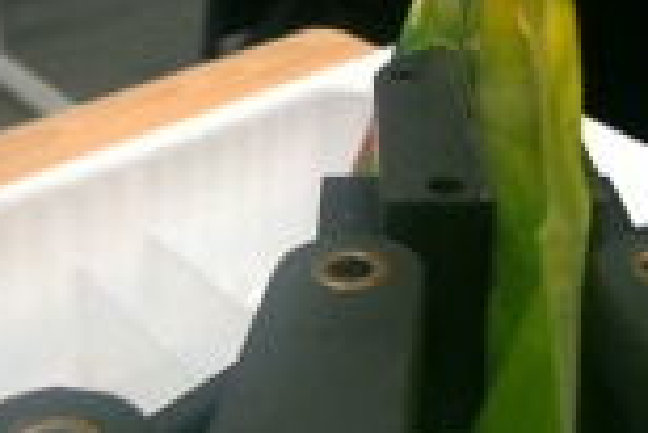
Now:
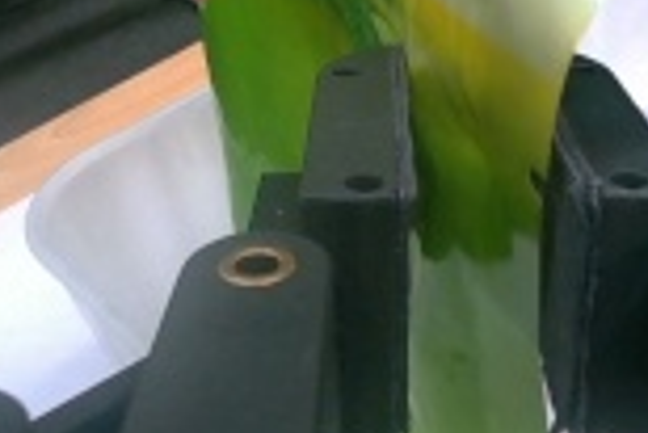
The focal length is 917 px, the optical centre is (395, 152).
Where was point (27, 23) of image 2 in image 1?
out of view
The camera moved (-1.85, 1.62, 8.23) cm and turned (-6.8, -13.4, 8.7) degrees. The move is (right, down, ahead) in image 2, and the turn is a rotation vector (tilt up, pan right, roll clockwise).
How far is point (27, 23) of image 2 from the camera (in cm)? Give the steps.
In image 1: out of view, so can't triangulate
Depth ≈ 190.5 cm
